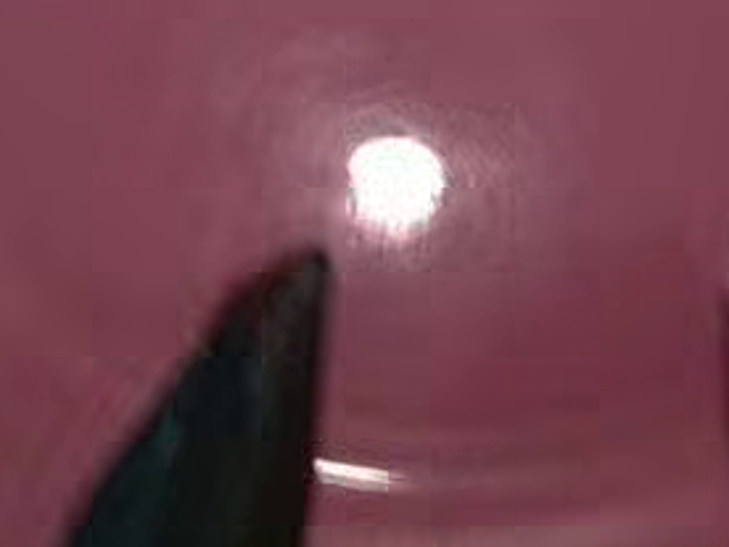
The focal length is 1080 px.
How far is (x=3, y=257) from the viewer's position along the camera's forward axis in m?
0.121

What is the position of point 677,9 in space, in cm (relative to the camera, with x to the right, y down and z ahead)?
(3.9, -3.2, 12.9)

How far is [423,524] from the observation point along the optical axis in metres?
0.110

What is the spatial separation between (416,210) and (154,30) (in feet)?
0.120

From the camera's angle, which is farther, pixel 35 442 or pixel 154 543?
pixel 35 442

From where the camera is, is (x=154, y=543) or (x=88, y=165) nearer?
(x=154, y=543)

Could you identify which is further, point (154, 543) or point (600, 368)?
point (600, 368)

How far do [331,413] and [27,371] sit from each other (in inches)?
1.24

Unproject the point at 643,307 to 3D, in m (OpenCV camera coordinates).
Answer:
(0.031, 0.004, 0.117)

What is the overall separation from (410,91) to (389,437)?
38 mm

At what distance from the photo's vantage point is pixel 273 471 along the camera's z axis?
8.3 centimetres

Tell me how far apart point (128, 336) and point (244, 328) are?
1.18 inches

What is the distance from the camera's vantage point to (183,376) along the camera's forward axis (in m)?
0.089

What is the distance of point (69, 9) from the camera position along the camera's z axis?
0.411 feet

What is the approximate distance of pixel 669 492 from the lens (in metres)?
0.110

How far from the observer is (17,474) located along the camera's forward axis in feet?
0.361

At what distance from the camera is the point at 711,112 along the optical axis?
0.409 feet

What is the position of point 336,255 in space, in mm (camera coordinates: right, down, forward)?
(-3, -2, 118)

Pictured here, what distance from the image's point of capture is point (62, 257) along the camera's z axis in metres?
0.120
